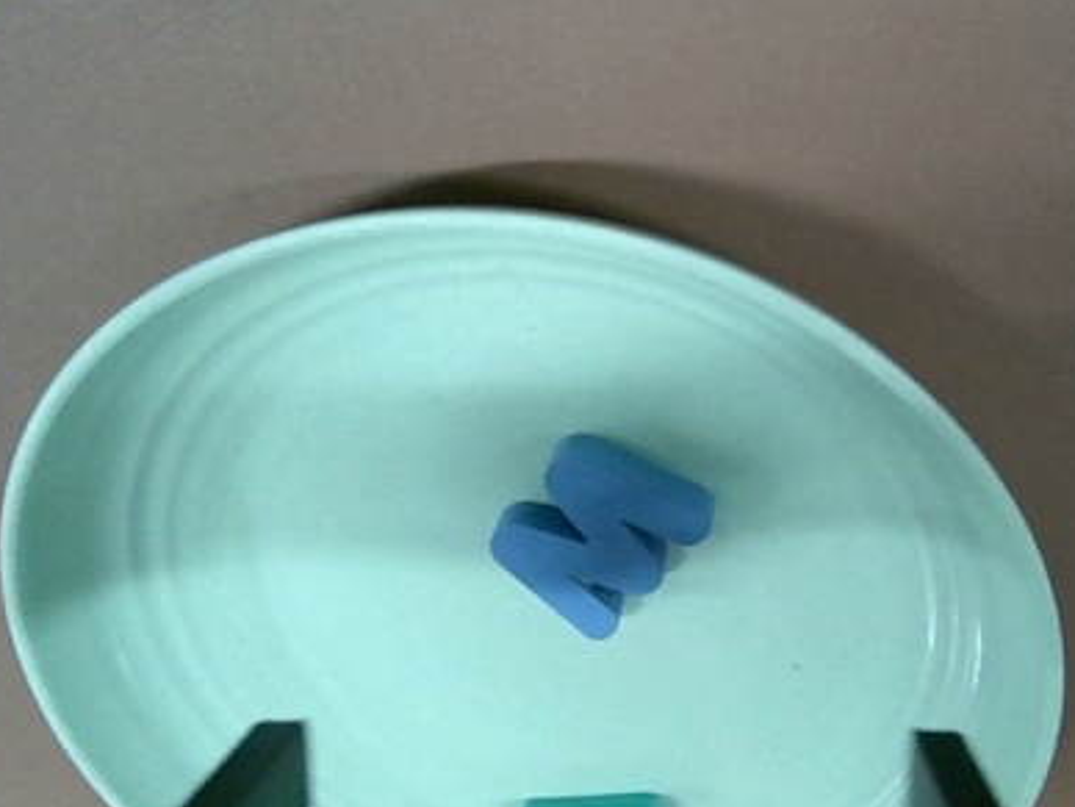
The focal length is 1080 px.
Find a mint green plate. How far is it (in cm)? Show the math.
Position in the image: (261, 483)
Opposite edges: (24, 442), (1041, 782)
Apparent span = sqrt((1041 - 24)^2 + (782 - 442)^2) = 1072 px
Actual span: about 19.4 cm
Distance from the camera = focal length * actual span / apparent span = 1080 * 19.4 / 1072 = 19.5 cm
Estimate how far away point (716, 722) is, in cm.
23.6
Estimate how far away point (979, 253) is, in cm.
18.2
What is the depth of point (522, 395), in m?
0.199
